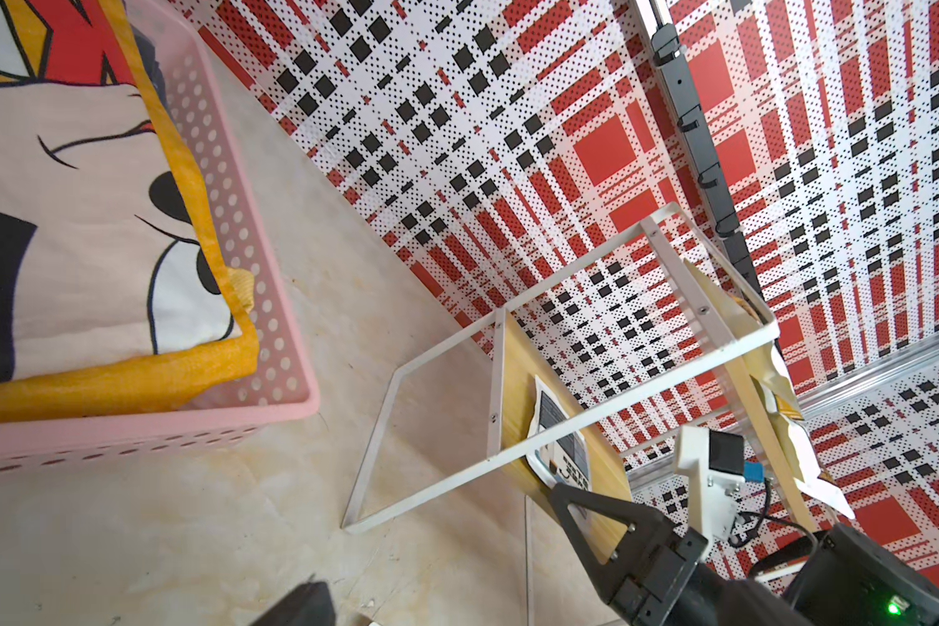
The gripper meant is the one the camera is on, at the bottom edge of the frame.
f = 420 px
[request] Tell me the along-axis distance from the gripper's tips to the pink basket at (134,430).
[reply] about 3.8 in
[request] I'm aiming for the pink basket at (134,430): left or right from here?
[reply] left
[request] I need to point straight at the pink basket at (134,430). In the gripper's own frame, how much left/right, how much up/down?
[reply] 7.0 in left; 0.9 in down
